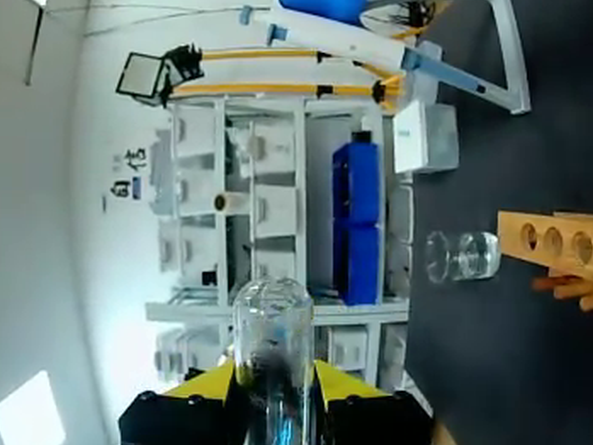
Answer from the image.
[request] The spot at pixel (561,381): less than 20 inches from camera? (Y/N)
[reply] Y
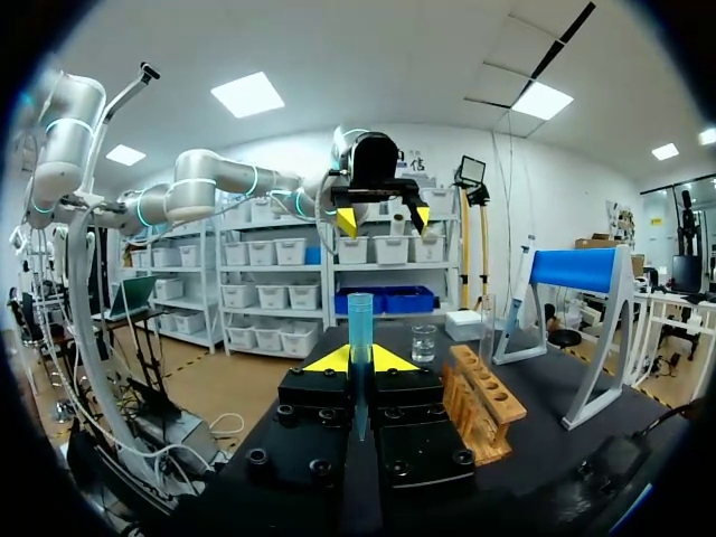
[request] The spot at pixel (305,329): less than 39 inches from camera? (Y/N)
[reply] N
